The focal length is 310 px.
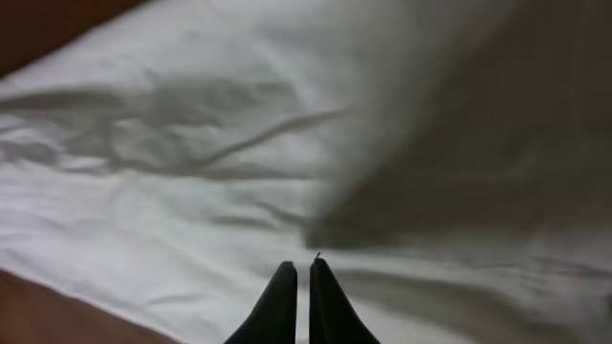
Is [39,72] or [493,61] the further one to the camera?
[39,72]

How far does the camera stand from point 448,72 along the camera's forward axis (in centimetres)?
9.3

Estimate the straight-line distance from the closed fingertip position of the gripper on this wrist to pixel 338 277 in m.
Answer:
0.051

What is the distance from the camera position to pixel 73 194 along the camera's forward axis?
18.3cm

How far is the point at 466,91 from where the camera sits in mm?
93

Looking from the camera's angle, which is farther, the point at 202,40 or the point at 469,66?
the point at 202,40

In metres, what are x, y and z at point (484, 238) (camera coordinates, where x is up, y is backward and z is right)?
(-0.024, -0.109, 0.064)

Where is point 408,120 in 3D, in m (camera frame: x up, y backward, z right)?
(0.016, -0.102, 0.035)

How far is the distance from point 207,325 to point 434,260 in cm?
14.3

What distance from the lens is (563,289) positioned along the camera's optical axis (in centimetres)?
10.6

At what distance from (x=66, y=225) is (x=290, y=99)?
0.183m

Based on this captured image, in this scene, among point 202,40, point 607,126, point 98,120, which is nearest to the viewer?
point 607,126

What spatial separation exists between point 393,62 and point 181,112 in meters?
0.089

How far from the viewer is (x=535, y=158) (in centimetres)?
9.3

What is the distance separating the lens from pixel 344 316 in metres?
0.061

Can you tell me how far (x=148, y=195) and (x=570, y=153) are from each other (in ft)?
0.571

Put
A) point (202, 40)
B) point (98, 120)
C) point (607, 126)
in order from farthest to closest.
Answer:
point (98, 120)
point (202, 40)
point (607, 126)

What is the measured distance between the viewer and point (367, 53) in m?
0.098

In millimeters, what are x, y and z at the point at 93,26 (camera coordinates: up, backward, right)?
(62, -131, -89)

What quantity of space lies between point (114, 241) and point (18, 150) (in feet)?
0.252

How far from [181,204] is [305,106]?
3.34 inches

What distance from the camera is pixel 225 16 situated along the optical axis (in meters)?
0.110

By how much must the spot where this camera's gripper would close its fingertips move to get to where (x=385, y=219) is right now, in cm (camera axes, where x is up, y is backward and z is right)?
(1.6, -2.4, 3.2)

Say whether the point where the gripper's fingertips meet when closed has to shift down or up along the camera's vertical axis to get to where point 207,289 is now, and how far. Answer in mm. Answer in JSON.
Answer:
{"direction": "down", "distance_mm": 32}

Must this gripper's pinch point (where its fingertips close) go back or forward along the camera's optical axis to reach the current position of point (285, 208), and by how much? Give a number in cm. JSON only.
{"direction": "forward", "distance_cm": 3.9}

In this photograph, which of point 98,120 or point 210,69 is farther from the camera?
point 98,120

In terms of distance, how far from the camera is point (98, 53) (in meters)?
0.136
